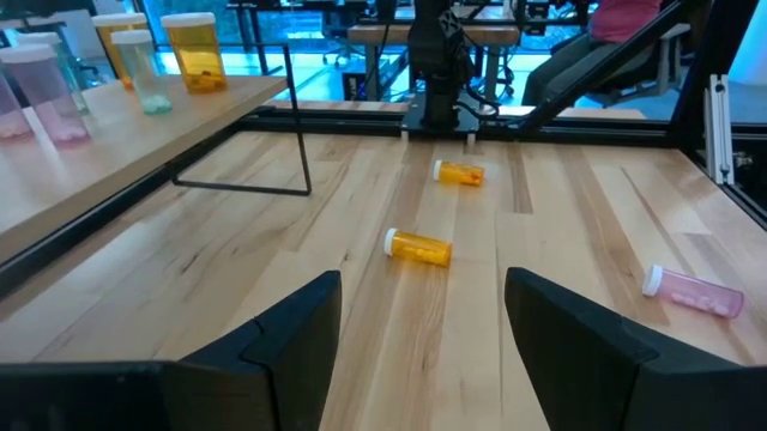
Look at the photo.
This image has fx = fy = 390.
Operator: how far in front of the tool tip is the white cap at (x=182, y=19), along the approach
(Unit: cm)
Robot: 27.9 centimeters.
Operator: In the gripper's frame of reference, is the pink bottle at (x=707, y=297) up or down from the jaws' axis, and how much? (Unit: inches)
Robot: Move the gripper 4.3 inches down.
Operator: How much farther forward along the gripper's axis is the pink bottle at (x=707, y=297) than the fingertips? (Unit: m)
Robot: Roughly 0.172 meters.
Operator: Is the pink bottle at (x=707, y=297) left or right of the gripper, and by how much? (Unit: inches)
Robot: Estimate: 9.7 inches to the right.
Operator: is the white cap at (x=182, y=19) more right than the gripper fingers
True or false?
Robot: false
